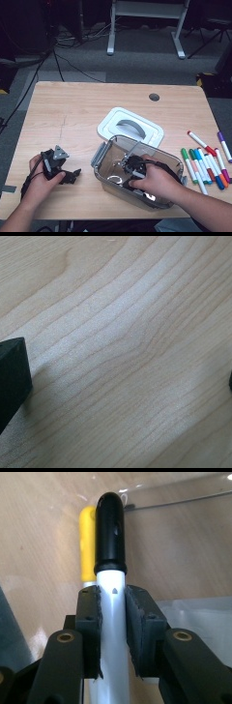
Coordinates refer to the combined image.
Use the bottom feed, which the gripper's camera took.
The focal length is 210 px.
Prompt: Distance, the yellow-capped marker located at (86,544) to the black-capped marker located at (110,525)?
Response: 34 millimeters or so.

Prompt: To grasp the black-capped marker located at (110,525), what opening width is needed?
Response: roughly 14 millimeters

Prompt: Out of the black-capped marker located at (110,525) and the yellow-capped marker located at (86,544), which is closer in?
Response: That's the black-capped marker.

